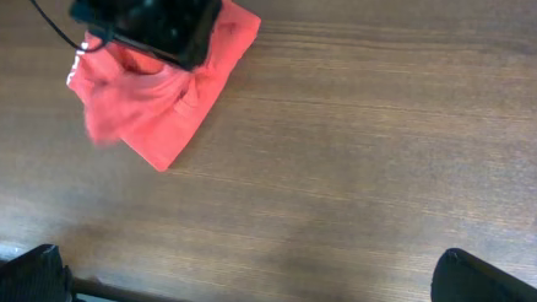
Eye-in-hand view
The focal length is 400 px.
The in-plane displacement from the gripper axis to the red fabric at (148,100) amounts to 4.7 in left and 4.0 in down.
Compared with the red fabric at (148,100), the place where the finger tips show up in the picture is lower.
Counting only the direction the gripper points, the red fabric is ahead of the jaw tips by 14.4 in.
